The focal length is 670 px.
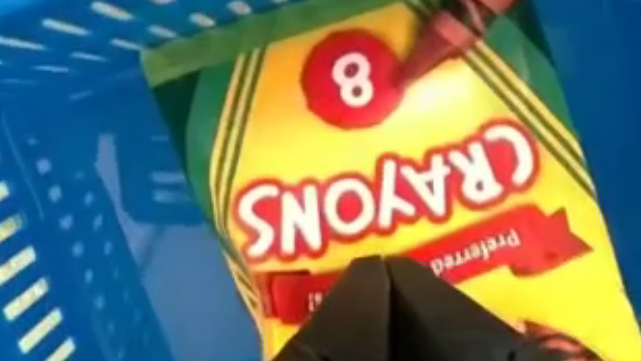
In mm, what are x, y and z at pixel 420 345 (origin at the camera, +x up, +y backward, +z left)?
(-20, -81, -12)

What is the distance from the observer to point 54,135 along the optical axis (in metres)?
0.225

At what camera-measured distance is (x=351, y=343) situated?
0.246 ft

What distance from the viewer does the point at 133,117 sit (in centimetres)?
22.1

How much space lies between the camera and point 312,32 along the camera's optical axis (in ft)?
0.426

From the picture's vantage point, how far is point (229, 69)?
0.131 m

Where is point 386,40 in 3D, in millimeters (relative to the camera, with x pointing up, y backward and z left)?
(27, -127, -13)

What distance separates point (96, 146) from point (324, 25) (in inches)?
4.90

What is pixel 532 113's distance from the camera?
122 millimetres

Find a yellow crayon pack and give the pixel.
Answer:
(382, 131)

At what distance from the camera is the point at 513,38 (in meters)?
0.124

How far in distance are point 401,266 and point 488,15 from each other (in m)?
0.053

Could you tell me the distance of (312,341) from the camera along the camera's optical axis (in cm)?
7.5
